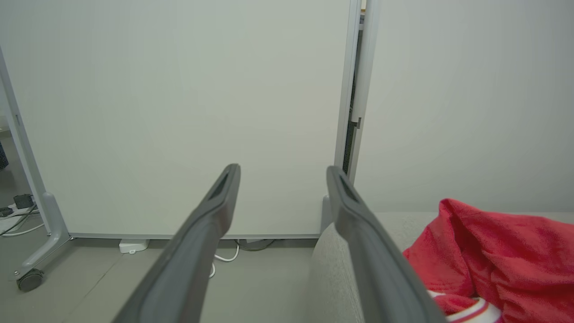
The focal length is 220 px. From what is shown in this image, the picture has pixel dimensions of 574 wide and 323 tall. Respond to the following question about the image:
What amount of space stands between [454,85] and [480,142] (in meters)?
0.224

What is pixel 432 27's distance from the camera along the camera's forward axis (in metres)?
0.563

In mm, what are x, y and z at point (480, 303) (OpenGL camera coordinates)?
(179, -130, -189)

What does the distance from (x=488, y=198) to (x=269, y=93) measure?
2.816 ft

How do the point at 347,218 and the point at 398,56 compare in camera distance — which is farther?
the point at 398,56

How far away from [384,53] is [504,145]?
523 millimetres

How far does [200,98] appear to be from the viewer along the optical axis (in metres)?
0.619

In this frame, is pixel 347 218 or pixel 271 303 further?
pixel 271 303

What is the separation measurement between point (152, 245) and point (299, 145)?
2.262ft

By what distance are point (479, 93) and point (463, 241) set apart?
0.615 m

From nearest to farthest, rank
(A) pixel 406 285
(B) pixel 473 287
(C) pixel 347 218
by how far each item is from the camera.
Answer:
(A) pixel 406 285 < (C) pixel 347 218 < (B) pixel 473 287

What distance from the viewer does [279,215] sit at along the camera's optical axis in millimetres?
768

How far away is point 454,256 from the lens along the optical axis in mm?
231

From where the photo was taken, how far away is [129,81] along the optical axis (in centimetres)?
59.8

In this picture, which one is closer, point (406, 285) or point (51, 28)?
point (406, 285)

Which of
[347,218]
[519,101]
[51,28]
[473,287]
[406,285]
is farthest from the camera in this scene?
[519,101]

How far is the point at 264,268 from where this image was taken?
0.753 meters

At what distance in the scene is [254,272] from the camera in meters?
0.734

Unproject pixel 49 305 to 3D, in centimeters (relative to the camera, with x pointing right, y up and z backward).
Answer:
(-68.1, -42.0, -58.7)

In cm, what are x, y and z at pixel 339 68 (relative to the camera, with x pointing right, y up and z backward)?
(15.0, 25.3, -60.1)

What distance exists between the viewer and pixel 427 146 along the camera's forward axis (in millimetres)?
687

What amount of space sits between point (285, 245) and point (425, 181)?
554mm

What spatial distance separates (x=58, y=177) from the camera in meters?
0.695
